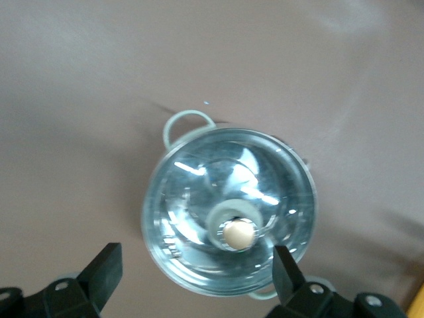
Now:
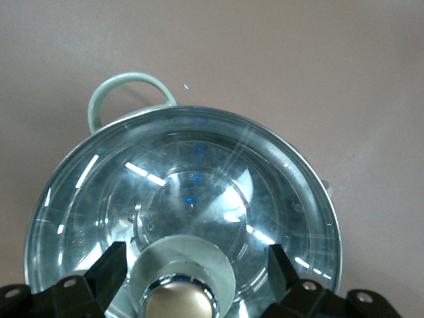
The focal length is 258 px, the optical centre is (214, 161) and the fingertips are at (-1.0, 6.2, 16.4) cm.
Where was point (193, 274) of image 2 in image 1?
[241, 216]
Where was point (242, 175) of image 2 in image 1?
[250, 159]
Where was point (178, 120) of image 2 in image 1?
[217, 136]
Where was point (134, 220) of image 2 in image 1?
[185, 198]
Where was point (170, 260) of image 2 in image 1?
[226, 213]
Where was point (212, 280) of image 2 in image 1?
[251, 219]
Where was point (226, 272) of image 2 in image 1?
[256, 215]
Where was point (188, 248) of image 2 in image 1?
[234, 205]
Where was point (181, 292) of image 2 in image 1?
[238, 225]
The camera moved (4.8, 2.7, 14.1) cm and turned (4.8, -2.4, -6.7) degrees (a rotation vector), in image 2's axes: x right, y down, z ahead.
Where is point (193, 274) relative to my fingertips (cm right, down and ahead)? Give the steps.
Same point in image 1: (241, 216)
Lens distortion: small
Without the rotation = (241, 216) rotated by (-4.8, 2.4, 6.7) degrees = (245, 243)
Disparity in x = 245 - 193 = 52 px
Pixels from centre = 245 - 214 = 31 px
Depth = (focal length * move right - pixels from centre * move ahead) / disparity = (258 * 4.8 - 31 * 14.1) / 52 = (1238.4 - 437.1) / 52 = 801.3 / 52 = 15.4 cm
Right of the camera = (x - centre x) * depth / focal length = (193 - 214) * 15.4 / 258 = -1.3 cm
Down from the camera = (y - centre y) * depth / focal length = (274 - 161) * 15.4 / 258 = 6.7 cm
Offset = (right, down, depth) - fingertips = (-1.3, 6.7, 15.4) - (-1.0, 6.2, 16.4) = (-0.3, 0.5, -1.0) cm
If I closed now, would that point be between the fingertips? yes
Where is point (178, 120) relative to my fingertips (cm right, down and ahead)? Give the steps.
Same point in image 1: (217, 136)
Lens distortion: small
Without the rotation = (217, 136) rotated by (-4.8, 2.4, 6.7) degrees = (229, 159)
Disparity in x = 229 - 178 = 51 px
Pixels from centre = 229 - 214 = 15 px
Depth = (focal length * move right - pixels from centre * move ahead) / disparity = (258 * 4.8 - 15 * 14.1) / 51 = (1238.4 - 211.5) / 51 = 1026.9 / 51 = 20.1 cm
Right of the camera = (x - centre x) * depth / focal length = (178 - 214) * 20.1 / 258 = -2.8 cm
Down from the camera = (y - centre y) * depth / focal length = (120 - 161) * 20.1 / 258 = -3.2 cm
Offset = (right, down, depth) - fingertips = (-2.8, -3.2, 20.1) - (-1.0, 6.2, 16.4) = (-1.8, -9.4, 3.7) cm
If I closed now, would that point be between the fingertips? no
